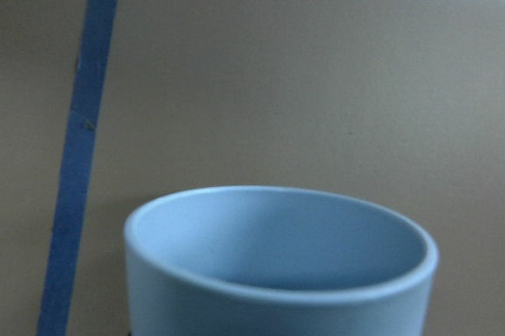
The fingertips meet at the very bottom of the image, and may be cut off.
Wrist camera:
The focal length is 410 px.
Measured sideways from the fingers, the position of the cup is 1.5 cm to the right.
To line the gripper up with the cup in its own frame, it must move 3.2 cm up.
